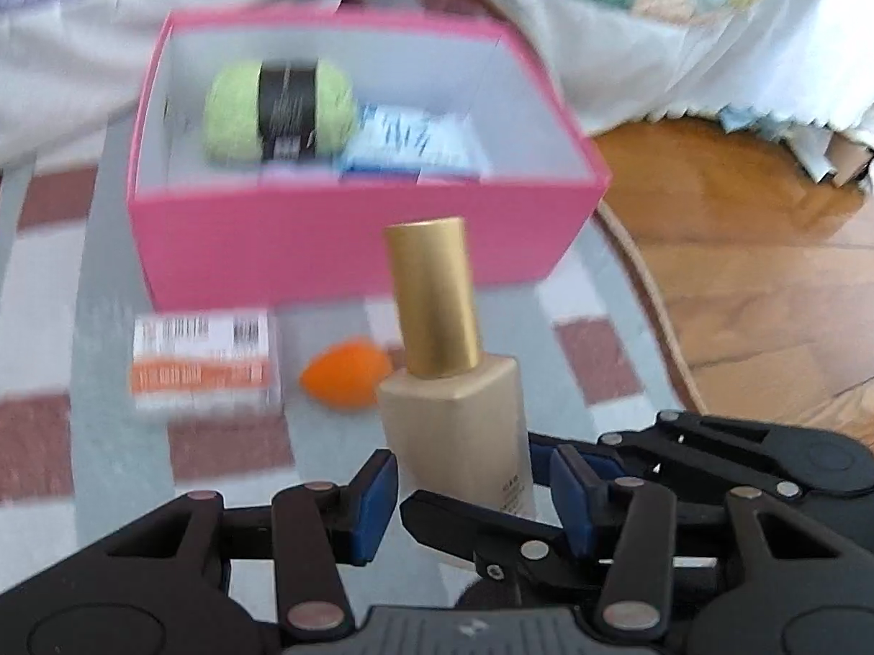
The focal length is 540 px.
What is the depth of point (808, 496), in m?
0.128
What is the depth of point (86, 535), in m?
0.223
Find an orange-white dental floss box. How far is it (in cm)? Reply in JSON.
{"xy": [206, 366], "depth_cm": 26.6}
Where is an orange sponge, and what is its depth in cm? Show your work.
Pixel: (346, 370)
Edges: (328, 406), (364, 339)
Size in pixels = √((364 − 328)² + (406 − 339)²) = 76 px
Actual size ≈ 4.5 cm
Distance = focal length × actual size ÷ size in pixels = 540 × 4.5 ÷ 76 = 32.0 cm
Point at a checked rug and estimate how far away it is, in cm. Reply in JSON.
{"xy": [69, 438], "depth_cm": 24.5}
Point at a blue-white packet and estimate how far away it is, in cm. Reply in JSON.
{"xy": [415, 147], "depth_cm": 42.8}
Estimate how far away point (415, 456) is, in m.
0.152
